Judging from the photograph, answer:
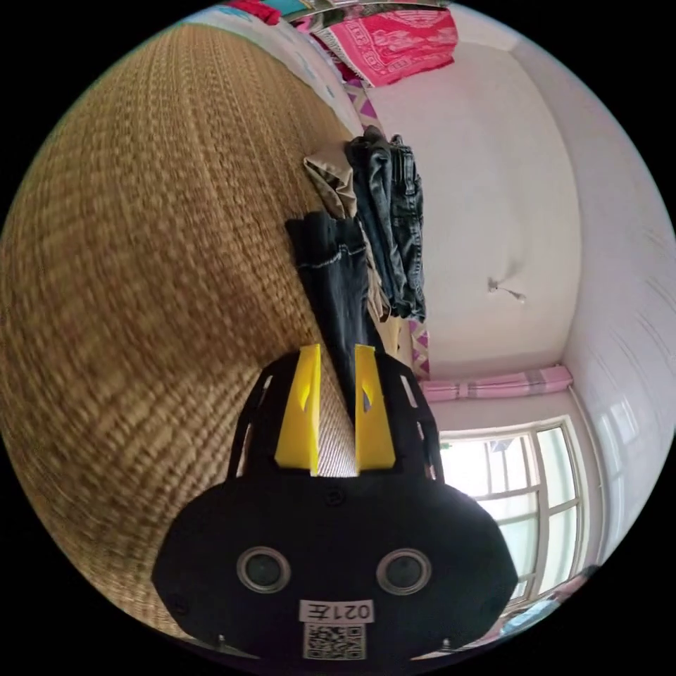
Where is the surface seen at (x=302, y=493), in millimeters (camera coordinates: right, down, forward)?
(-10, 43, 47)

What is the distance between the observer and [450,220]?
137.6cm

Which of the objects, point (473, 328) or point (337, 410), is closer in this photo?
point (337, 410)

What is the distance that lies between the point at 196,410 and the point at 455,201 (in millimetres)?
2019

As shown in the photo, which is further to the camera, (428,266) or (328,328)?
(428,266)

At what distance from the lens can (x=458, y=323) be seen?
6.366ft

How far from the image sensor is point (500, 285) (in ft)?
5.028

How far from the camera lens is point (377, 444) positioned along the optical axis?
0.068 m

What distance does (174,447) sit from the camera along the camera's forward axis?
0.217ft

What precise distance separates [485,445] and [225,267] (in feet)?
8.620

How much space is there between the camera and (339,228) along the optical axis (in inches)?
9.33

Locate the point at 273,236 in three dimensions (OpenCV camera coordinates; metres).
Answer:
(-0.056, -0.091, 0.149)

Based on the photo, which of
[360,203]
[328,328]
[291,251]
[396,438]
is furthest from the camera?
[360,203]

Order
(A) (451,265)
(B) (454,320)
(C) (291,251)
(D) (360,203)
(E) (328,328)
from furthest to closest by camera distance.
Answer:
(B) (454,320)
(A) (451,265)
(D) (360,203)
(E) (328,328)
(C) (291,251)

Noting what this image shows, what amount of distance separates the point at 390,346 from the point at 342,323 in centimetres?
40.7

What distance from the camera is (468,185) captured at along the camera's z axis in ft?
3.683

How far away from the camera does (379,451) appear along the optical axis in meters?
0.065

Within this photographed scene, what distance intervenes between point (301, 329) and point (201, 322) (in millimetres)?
96

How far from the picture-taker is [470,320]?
1.868 metres

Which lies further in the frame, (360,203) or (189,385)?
(360,203)

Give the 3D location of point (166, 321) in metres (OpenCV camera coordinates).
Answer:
(-0.081, -0.010, 0.072)

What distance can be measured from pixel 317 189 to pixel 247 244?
18.7cm

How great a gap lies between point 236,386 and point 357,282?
226 mm
